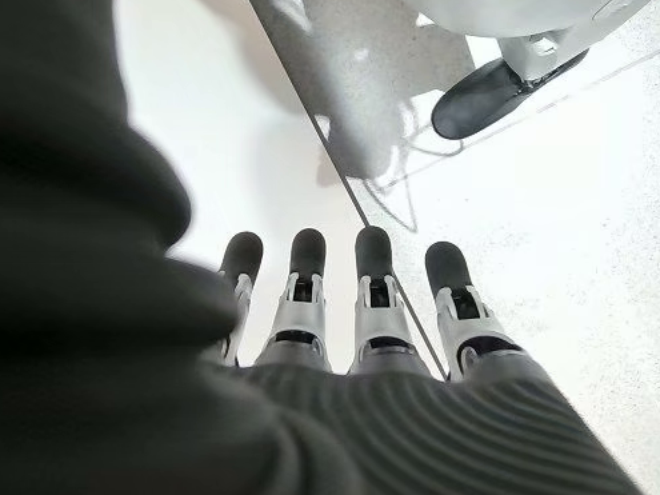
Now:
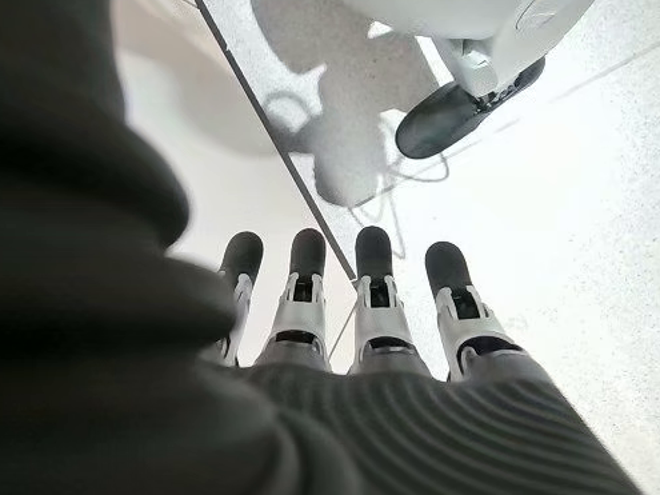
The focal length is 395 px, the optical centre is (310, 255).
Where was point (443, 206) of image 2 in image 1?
[476, 187]
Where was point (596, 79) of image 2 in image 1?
[642, 61]
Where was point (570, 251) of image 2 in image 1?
[602, 235]
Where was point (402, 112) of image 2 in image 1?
[440, 92]
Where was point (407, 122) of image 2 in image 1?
[444, 102]
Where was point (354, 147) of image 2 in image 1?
[388, 126]
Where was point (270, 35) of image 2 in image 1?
[307, 10]
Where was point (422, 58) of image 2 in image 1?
[462, 35]
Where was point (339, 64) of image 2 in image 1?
[377, 42]
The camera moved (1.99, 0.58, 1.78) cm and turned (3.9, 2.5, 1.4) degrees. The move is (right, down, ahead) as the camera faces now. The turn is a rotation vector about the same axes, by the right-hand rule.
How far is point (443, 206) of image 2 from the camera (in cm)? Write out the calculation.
Match in image 1: (476, 187)
Lens distortion: small
Corrected for the turn = (476, 187) rotated by (-3.9, -2.5, -1.4) degrees = (453, 212)
Shift in x = 453 − 443 = 10 px
Pixels from centre = 453 − 310 = 143 px
Depth = (focal length × move right − pixels from centre × move ahead) / shift = (395 × 1.99 − 143 × 1.78) / 10 = (786.05 − 254.54) / 10 = 531.51 / 10 = 53.2 cm
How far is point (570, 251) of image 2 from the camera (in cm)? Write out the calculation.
Match in image 1: (602, 235)
Lens distortion: small
Corrected for the turn = (602, 235) rotated by (-3.9, -2.5, -1.4) degrees = (575, 255)
Shift in x = 575 − 570 = 5 px, too small to triangulate
Depth by eye ≈ 49.5 cm
